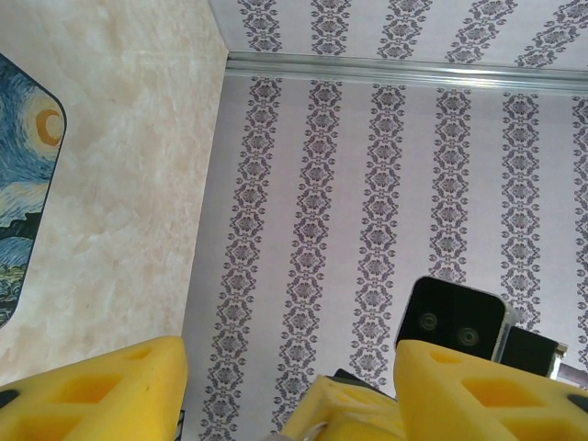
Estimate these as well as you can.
Prompt: Quick one: depth of the surface at (489, 333)?
Response: 6.0 inches, roughly.

Prompt: Give me the range from the camera to the surface at (371, 344).
Response: Roughly 26.7 inches from the viewpoint.

Prompt: Report the point-to-point distance between the surface at (368, 332) and the surface at (549, 110).
Response: Roughly 22.9 inches.

Prompt: If you measured straight from the surface at (489, 333) to the surface at (371, 344) with a ruler, what would you get?
Response: Looks like 22.2 inches.

Prompt: How far back from the lens is the surface at (94, 267)?
Response: Roughly 14.6 inches.

Prompt: what depth is the surface at (549, 110) at
Response: That's 28.8 inches.

Prompt: What's the as-the-crow-flies distance from the surface at (176, 331) to the surface at (361, 90)?
Response: About 23.9 inches.

